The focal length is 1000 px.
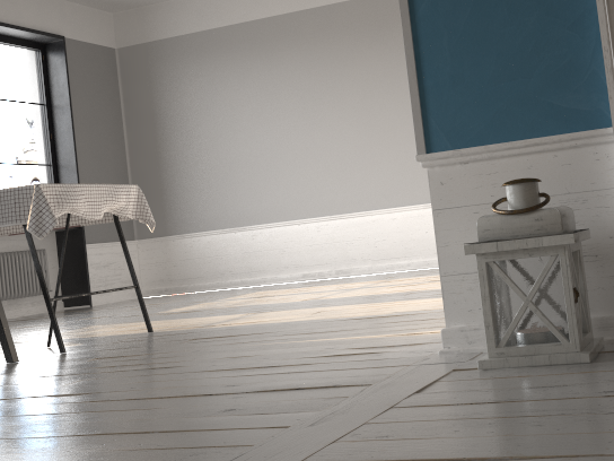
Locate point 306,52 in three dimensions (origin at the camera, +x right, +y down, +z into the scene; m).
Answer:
(0.00, -1.73, 9.68)

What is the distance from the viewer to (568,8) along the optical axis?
2.77 metres

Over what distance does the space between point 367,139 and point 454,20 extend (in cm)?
655

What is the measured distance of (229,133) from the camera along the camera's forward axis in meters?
10.1

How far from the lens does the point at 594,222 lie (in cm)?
276

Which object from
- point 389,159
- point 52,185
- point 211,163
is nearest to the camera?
point 52,185

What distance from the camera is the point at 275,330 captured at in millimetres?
4503

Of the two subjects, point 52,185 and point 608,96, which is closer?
point 608,96

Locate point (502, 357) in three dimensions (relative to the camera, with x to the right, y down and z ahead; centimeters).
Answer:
(50, 32, 255)

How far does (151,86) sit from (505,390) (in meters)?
8.67

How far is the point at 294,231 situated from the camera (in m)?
9.80

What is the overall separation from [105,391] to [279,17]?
7187 mm

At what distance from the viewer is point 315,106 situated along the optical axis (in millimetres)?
9659

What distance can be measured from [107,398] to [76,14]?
7778 millimetres

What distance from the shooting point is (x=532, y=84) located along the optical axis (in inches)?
111

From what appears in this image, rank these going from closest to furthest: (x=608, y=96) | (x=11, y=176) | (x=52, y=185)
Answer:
(x=608, y=96), (x=52, y=185), (x=11, y=176)

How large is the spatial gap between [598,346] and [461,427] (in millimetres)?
869

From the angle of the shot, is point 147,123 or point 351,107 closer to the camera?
point 351,107

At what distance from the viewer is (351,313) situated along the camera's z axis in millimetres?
4947

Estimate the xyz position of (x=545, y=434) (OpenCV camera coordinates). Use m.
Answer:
(0.41, 0.35, 1.73)

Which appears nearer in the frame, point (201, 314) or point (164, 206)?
point (201, 314)

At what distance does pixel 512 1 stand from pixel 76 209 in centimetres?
272

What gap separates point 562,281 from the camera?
2.48m
